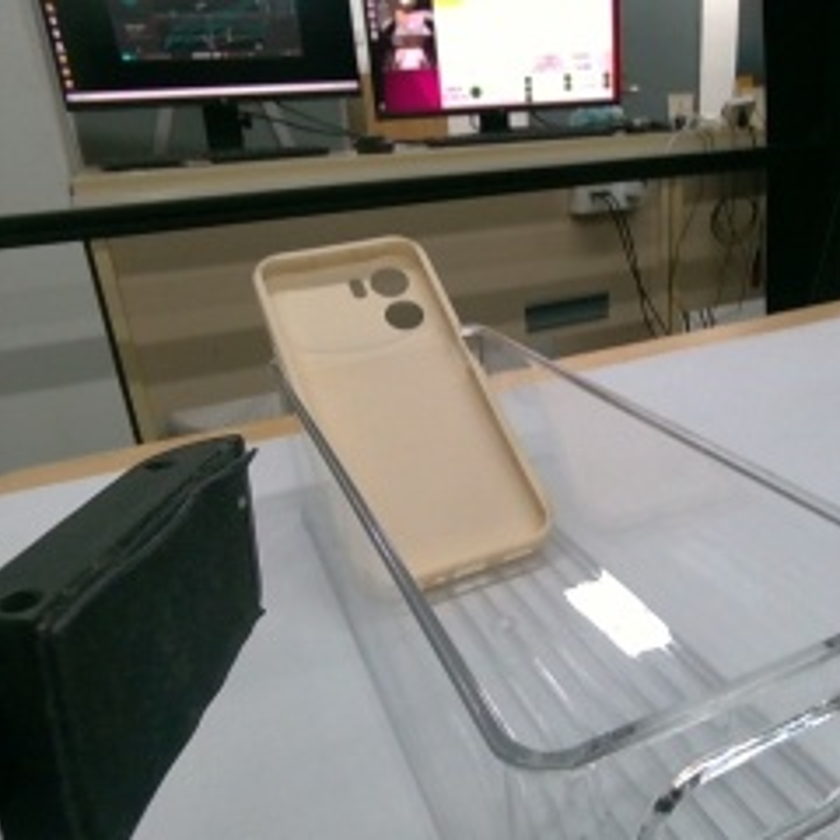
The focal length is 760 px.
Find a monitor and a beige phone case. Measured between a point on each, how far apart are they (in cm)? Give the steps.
Monitor: pixel (488, 61), depth ≈ 179.6 cm
Beige phone case: pixel (386, 379), depth ≈ 33.0 cm
Gap across the image ≈ 83.3 cm
Depth gap = 179.6 - 33.0 = 146.6 cm
Distance = √(gap across the image² + depth gap²) = √(83.3² + 146.6²) = 168.6 cm
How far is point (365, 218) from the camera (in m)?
1.454
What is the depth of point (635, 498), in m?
0.253
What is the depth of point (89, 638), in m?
0.061
